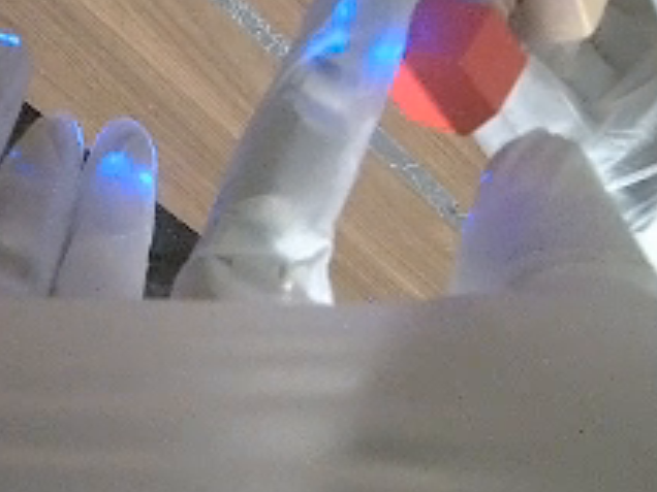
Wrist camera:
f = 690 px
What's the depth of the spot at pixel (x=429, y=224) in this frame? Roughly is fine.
53 cm
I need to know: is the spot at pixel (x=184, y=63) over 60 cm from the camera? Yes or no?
no
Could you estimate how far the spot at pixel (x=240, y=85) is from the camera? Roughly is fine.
45 cm
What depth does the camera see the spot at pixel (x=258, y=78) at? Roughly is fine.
44 cm
